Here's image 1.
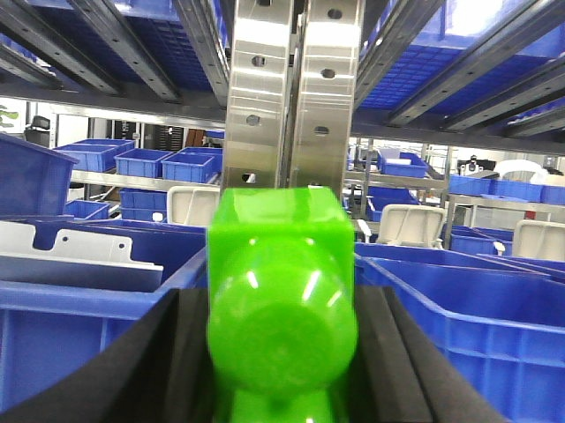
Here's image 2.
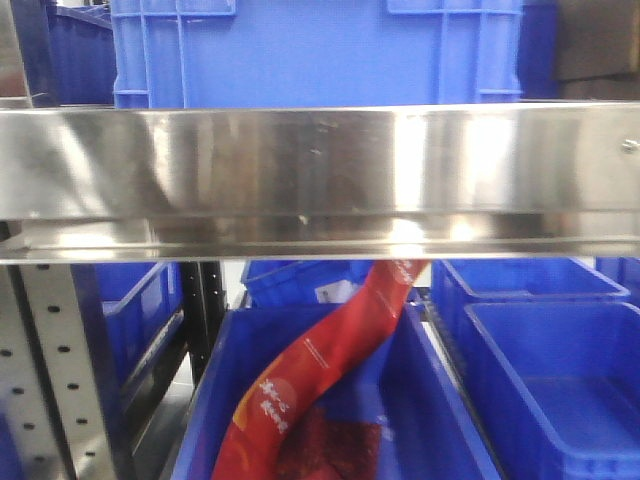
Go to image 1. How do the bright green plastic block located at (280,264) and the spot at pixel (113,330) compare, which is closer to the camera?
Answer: The bright green plastic block located at (280,264).
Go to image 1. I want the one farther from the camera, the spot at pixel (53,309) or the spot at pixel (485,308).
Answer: The spot at pixel (485,308).
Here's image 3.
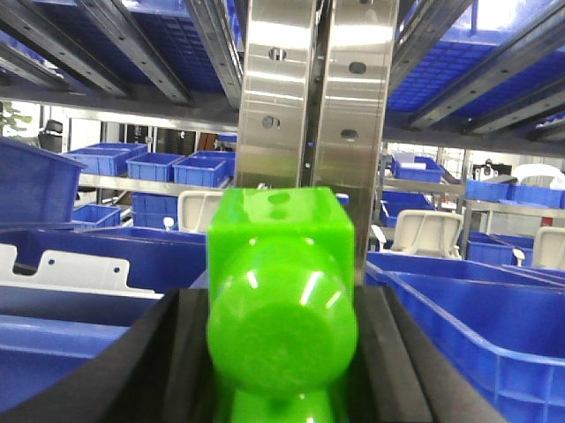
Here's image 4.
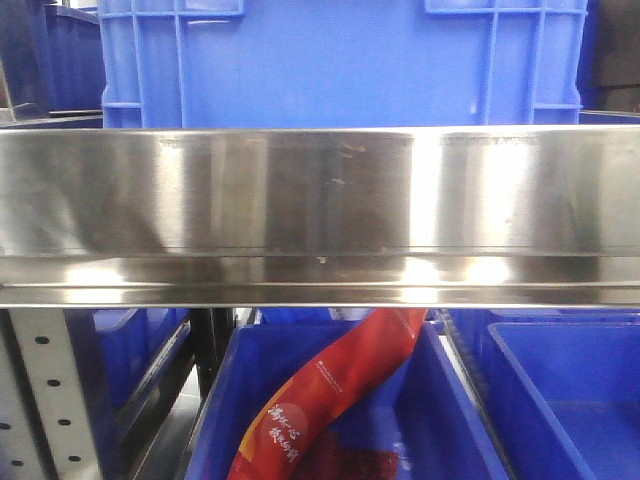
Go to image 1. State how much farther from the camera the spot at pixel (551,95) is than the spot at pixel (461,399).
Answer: About 729 millimeters.
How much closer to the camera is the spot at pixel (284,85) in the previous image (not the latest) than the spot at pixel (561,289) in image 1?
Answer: 382 millimeters.
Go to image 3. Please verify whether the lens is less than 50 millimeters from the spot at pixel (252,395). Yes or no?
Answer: No.
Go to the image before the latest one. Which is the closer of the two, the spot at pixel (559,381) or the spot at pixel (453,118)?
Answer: The spot at pixel (559,381).
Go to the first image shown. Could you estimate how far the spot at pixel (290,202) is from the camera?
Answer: About 106 millimeters.
